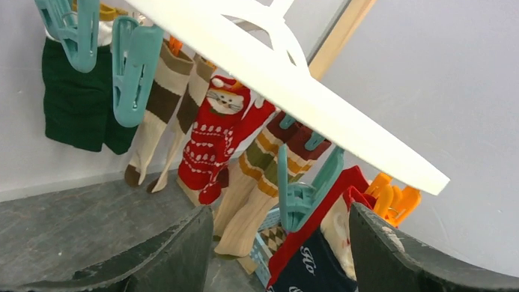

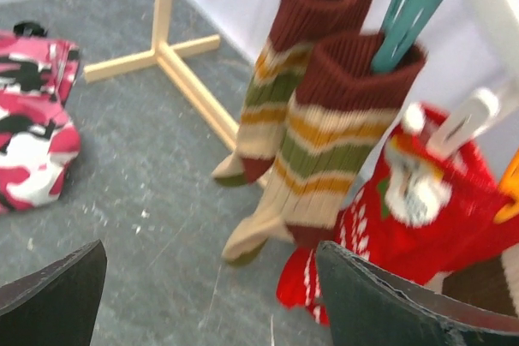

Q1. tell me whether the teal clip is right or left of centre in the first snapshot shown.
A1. left

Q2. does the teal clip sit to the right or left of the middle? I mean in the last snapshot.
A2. right

